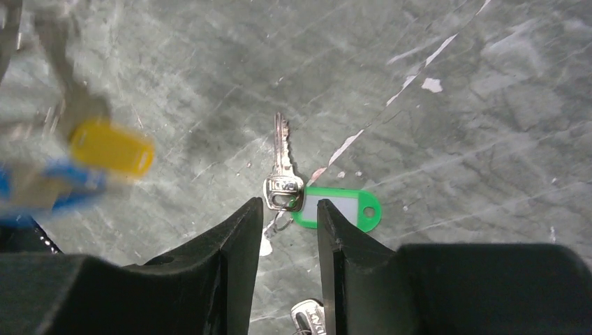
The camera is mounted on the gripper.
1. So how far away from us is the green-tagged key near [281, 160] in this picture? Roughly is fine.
I'd say 166 mm.
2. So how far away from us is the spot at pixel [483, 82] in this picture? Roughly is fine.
I'd say 134 mm.
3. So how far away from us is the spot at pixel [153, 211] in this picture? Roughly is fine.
I'd say 196 mm.
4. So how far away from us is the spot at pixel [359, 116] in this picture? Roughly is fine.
I'd say 151 mm.
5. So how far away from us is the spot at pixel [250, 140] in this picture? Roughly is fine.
I'd say 169 mm.
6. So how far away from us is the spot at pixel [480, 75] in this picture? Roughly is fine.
I'd say 134 mm.
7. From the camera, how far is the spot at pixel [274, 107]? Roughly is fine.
That's 162 mm.
